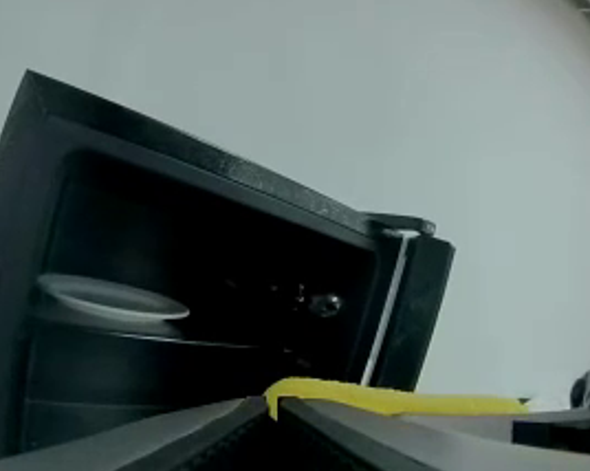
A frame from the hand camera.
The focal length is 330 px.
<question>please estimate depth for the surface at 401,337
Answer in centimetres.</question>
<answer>about 33.9 cm</answer>
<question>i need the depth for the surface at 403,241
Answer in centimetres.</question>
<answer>about 35.6 cm</answer>
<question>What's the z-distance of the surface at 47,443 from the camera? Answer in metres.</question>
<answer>about 0.395 m</answer>
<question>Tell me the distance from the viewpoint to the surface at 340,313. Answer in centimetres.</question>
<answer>about 37.6 cm</answer>
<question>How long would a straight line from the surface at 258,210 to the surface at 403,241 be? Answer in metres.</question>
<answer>about 0.180 m</answer>
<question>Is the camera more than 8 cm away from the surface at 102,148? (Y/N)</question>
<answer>Y</answer>
